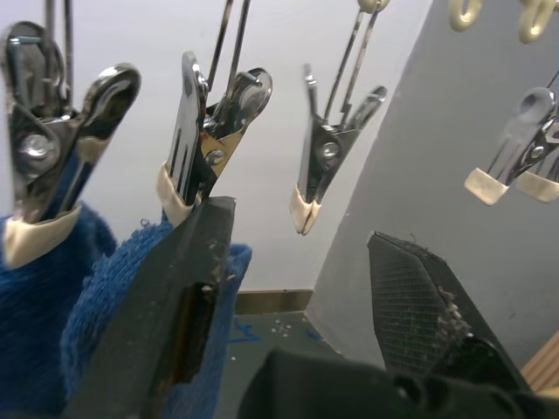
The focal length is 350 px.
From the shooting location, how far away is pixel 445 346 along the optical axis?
0.217ft

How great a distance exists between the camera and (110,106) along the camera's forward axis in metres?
0.094

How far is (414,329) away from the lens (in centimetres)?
7.5

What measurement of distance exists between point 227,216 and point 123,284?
35 millimetres

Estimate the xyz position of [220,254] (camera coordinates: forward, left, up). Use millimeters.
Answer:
(73, 12, -10)

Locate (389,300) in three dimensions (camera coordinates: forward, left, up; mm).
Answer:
(87, -28, -23)

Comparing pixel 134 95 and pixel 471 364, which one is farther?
pixel 134 95

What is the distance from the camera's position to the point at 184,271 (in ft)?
0.221

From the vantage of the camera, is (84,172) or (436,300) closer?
(436,300)

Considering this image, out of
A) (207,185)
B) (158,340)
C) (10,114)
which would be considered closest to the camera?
(158,340)

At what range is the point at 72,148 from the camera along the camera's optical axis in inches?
3.73

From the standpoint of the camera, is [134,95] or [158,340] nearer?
[158,340]

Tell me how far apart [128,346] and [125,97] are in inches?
2.79

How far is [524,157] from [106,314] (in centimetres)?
21.2

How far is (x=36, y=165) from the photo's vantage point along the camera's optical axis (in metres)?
0.091

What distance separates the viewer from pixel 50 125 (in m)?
0.090

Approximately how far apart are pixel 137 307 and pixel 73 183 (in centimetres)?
5.9

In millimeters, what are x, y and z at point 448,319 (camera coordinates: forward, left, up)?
(68, -34, -22)

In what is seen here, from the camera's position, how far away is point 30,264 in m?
0.112

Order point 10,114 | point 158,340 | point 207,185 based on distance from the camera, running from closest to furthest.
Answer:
point 158,340
point 10,114
point 207,185

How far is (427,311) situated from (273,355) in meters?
0.042

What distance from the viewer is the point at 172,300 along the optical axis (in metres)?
0.062

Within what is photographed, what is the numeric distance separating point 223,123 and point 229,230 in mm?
45
